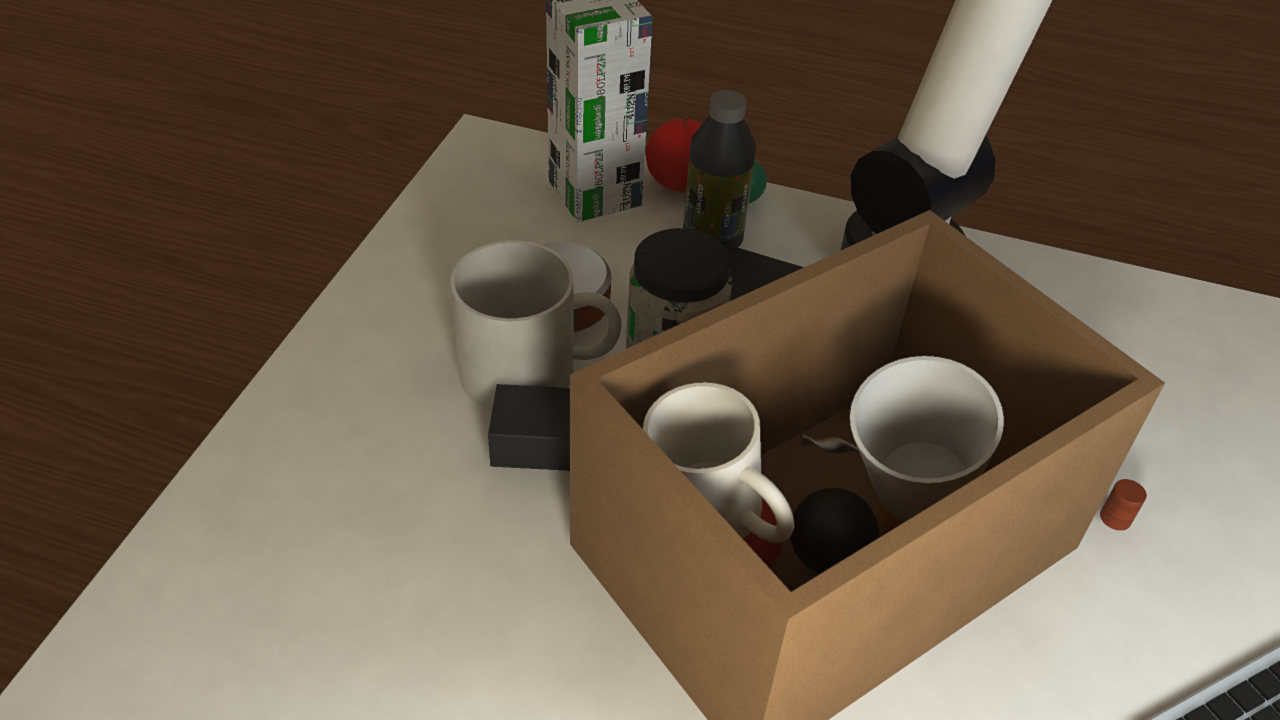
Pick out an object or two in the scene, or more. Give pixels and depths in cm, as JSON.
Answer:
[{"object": "box", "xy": [597, 103], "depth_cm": 97.2}, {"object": "mug", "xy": [715, 440], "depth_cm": 73.6}]

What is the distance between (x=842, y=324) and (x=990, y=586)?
0.203 m

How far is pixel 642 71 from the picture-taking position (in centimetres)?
97.0

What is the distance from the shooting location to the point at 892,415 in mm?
749

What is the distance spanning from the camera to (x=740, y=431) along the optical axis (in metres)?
0.714

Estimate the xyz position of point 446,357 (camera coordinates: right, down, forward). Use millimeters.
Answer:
(-156, -2, 923)

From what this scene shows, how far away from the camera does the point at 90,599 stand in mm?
752

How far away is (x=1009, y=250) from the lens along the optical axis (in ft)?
3.451

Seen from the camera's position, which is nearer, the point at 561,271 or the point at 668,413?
the point at 668,413

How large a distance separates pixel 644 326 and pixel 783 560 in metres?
0.192

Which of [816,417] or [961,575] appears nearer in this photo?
[961,575]

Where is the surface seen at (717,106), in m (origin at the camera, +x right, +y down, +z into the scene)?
(0.064, -0.208, 0.941)

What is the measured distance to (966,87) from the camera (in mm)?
854

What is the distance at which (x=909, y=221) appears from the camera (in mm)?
798

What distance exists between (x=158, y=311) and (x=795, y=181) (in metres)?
1.177

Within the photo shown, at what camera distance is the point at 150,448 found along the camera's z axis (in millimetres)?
1689

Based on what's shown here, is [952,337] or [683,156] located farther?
[683,156]

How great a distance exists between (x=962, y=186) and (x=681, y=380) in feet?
1.135
